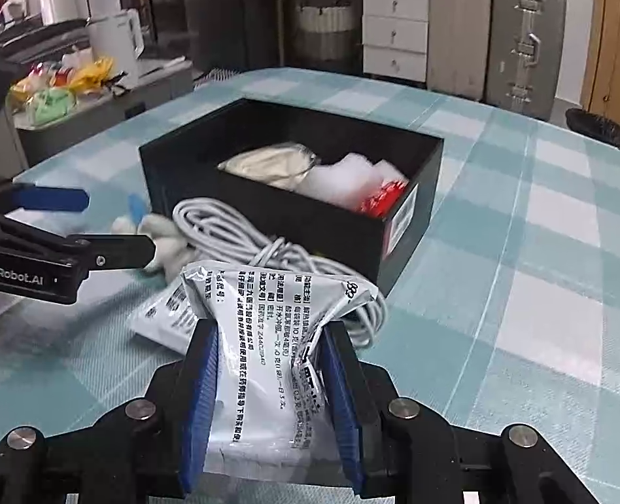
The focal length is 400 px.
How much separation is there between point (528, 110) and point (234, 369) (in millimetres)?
1948

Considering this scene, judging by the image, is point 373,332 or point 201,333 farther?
point 373,332

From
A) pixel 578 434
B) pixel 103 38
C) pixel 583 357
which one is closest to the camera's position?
pixel 578 434

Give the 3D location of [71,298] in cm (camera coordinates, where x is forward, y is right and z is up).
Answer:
(15.1, -10.2, -2.1)

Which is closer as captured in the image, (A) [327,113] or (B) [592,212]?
(A) [327,113]

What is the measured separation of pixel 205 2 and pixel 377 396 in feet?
8.810

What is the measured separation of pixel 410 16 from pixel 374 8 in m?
0.191

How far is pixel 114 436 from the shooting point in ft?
0.221

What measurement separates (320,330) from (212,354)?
3.4cm

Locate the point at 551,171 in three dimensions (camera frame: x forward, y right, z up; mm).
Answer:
(389, 275, 86)

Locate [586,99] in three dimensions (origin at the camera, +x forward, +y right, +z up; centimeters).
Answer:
(178.2, 161.3, 83.5)

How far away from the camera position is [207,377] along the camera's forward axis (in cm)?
9.9

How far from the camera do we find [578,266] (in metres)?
0.268

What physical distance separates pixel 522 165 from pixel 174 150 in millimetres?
359

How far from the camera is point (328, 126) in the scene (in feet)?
0.981

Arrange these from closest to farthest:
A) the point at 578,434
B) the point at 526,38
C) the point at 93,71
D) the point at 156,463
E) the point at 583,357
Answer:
the point at 156,463 < the point at 578,434 < the point at 583,357 < the point at 93,71 < the point at 526,38

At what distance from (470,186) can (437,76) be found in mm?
1704

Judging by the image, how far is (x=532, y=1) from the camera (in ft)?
4.239

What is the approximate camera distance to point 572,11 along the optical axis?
1.537 metres

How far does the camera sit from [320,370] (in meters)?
0.118

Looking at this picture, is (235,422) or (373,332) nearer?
(235,422)

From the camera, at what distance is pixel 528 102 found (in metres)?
1.581

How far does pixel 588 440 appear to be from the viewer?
160 millimetres
